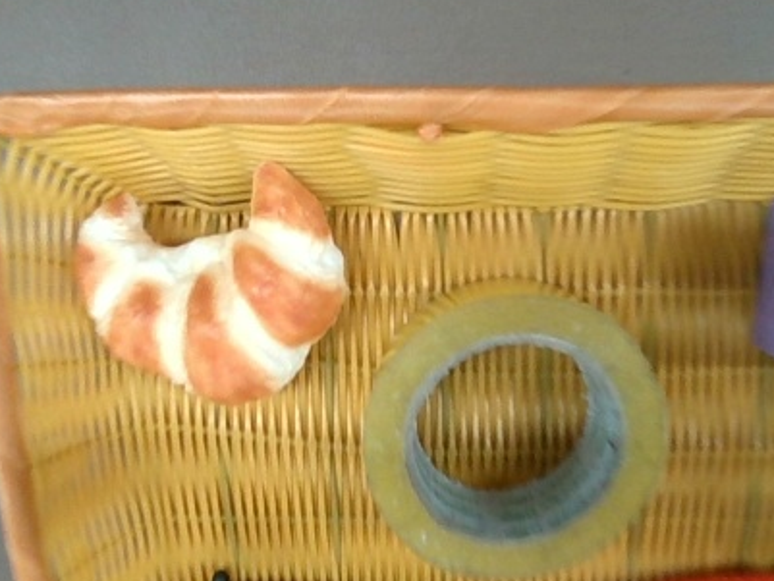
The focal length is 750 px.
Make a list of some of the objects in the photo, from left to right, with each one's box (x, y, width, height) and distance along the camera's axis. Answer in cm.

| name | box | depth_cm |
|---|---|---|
| toy croissant | [75, 162, 272, 241] | 26.8 |
| tape roll | [363, 282, 305, 297] | 29.2 |

